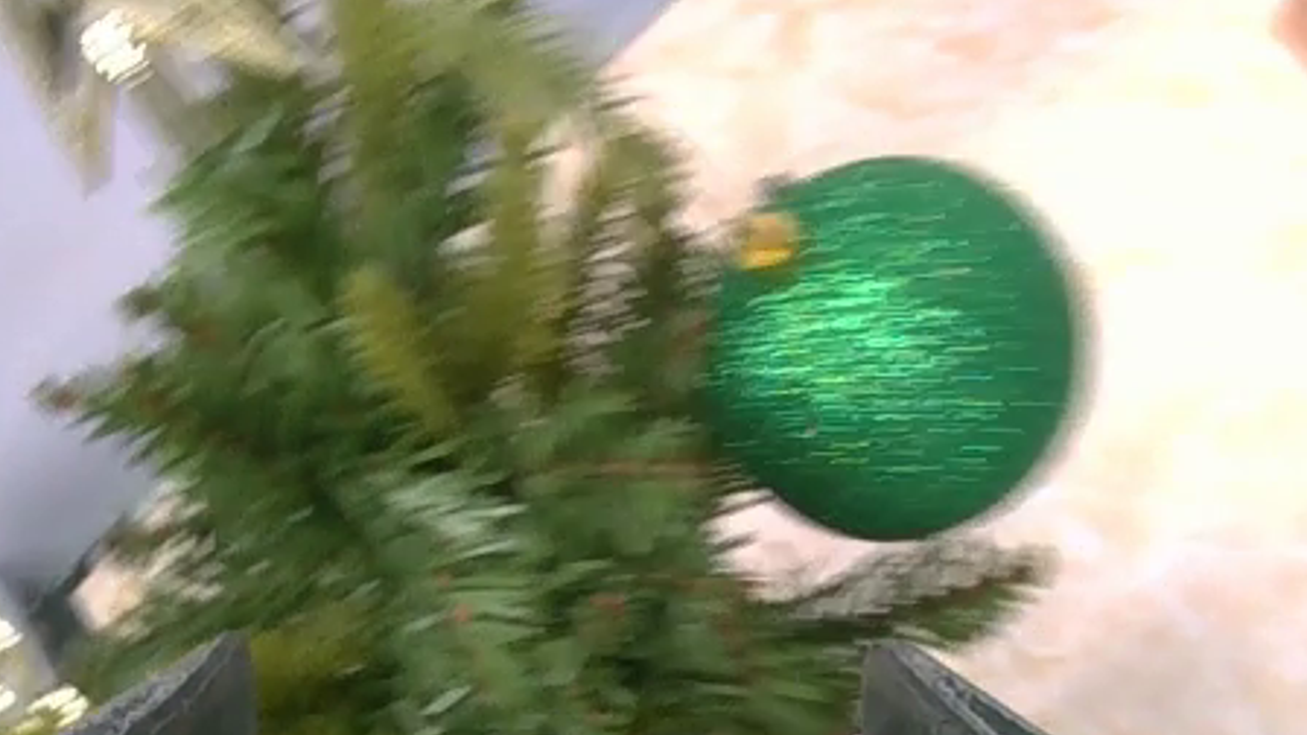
(1) If the green glitter ball is struck on the side facing toward the tree, which way does it get knocked from the camera's view, right or left?
Solution: Right
(2) Which side of the tree, left or right as the camera sees it, would you poke so that it slides closer to the green glitter ball?
Solution: Left
